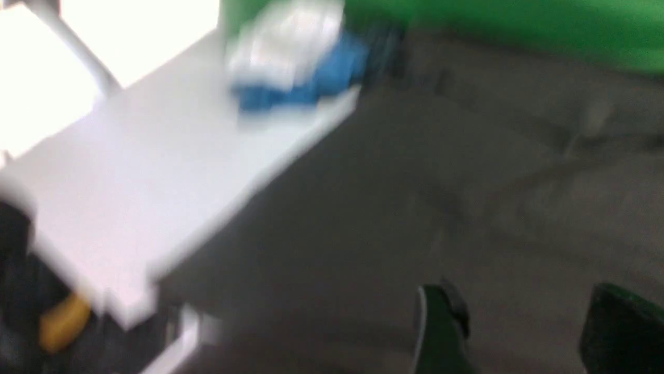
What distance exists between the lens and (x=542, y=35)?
0.66m

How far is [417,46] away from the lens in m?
0.75

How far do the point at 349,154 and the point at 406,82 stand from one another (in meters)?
0.17

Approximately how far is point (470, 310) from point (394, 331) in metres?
0.07

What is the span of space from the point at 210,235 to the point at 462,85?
40.2 centimetres

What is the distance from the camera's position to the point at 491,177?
0.52m

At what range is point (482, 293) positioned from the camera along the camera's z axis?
0.42 metres

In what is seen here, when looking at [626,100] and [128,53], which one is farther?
[128,53]

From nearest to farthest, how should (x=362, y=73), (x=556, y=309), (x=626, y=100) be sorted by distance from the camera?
(x=556, y=309), (x=626, y=100), (x=362, y=73)

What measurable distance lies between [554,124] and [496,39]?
20.1 centimetres

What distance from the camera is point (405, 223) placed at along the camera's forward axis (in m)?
0.51

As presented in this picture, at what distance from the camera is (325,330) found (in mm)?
444

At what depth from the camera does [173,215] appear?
664 millimetres

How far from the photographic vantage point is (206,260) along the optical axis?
0.57 metres

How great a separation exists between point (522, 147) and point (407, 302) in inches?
9.25

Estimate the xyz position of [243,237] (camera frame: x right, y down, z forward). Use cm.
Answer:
(-10.9, 6.2, 58.1)

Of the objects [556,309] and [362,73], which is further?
[362,73]

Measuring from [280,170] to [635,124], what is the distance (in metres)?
0.43

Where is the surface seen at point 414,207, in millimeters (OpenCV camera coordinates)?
(92, 22, 524)

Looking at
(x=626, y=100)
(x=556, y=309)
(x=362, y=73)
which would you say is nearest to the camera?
(x=556, y=309)

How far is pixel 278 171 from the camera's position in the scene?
2.183 ft

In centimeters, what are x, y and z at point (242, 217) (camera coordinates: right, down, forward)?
(-11.6, 4.0, 61.3)

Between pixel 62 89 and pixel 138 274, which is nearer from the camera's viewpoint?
pixel 138 274
